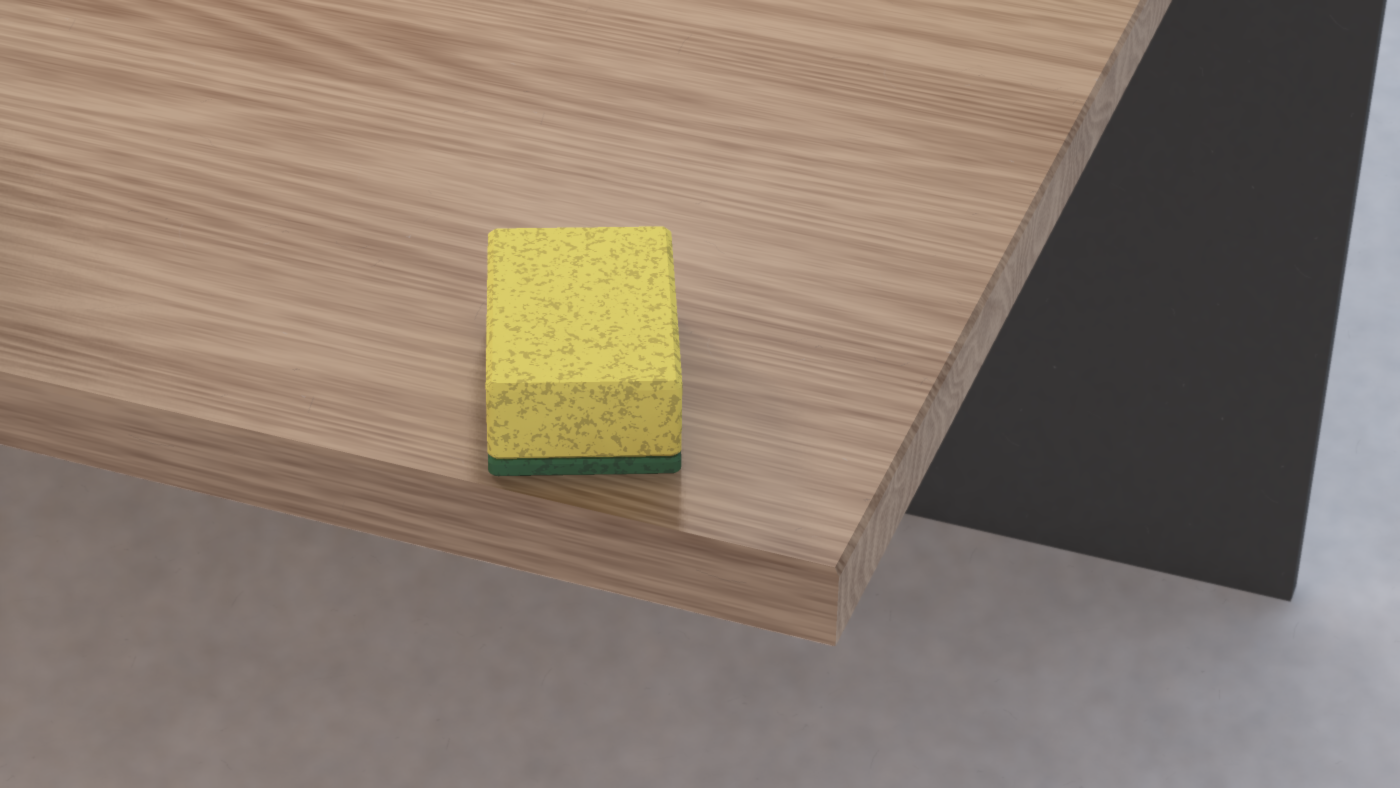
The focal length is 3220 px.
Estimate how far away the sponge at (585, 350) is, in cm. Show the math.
Real size ≈ 5.9 cm
Endpoints: (486, 352), (679, 350)
Size in the image = √((679 - 486)² + (352 - 350)²) = 193 px
Depth = focal length × real size / size in the image = 3220 × 5.9 / 193 = 98.4 cm
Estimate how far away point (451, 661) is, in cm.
222.6
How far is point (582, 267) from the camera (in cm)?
102.0
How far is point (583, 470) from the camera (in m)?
0.985
